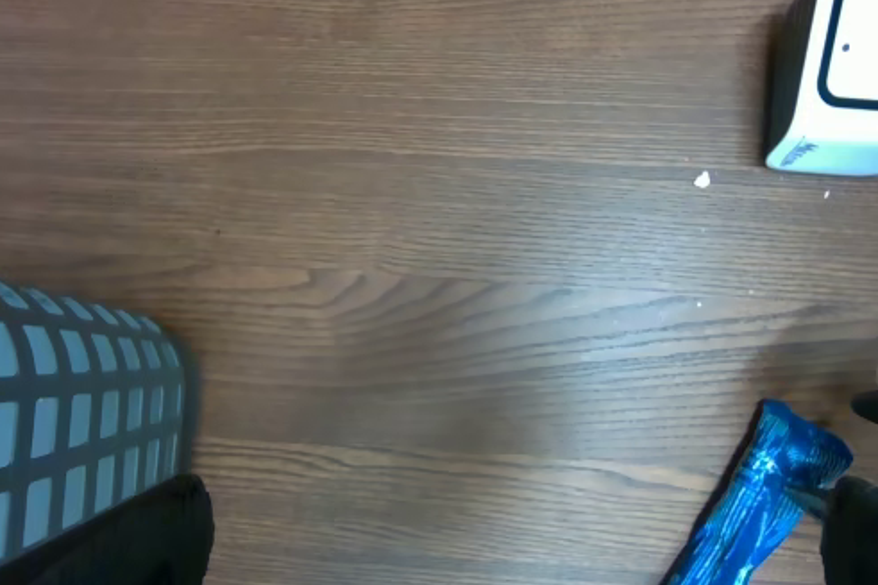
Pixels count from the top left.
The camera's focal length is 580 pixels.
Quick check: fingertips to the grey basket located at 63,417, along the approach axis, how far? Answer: Around 13.6 cm
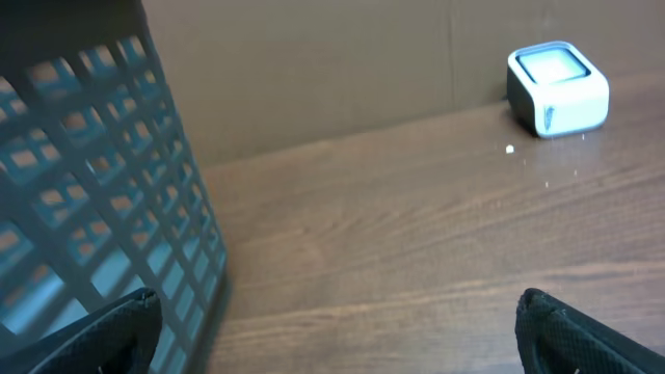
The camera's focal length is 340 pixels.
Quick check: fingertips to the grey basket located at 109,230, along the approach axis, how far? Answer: Around 7.8 cm
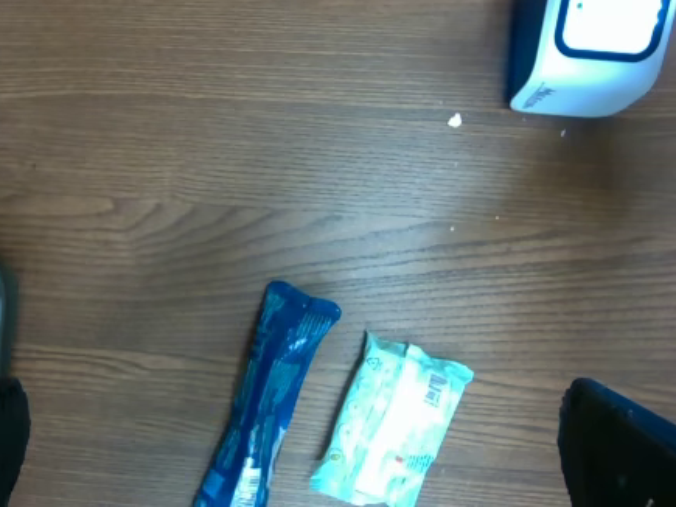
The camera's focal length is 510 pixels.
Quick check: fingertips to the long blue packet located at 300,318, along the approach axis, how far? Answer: Around 23.8 cm
